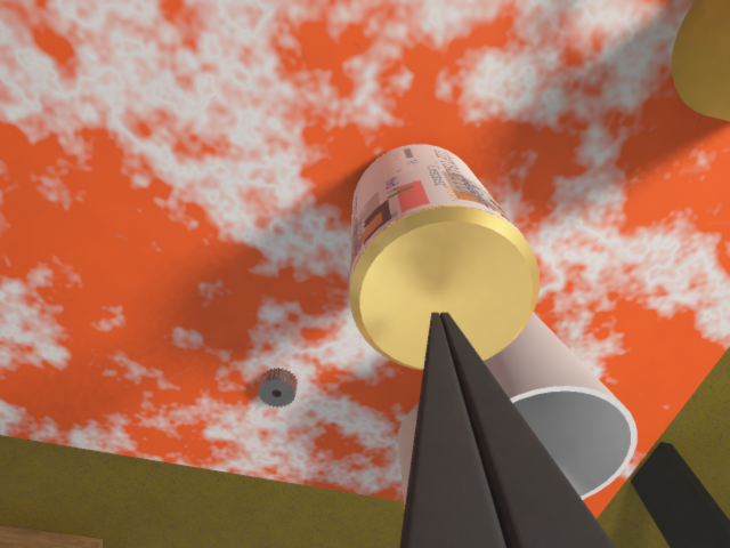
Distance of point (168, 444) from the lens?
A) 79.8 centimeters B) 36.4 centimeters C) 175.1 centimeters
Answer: B) 36.4 centimeters
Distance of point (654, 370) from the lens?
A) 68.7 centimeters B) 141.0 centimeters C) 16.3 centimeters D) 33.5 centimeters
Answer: D) 33.5 centimeters
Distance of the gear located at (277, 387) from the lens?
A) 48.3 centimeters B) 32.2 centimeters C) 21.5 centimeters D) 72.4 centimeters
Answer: B) 32.2 centimeters
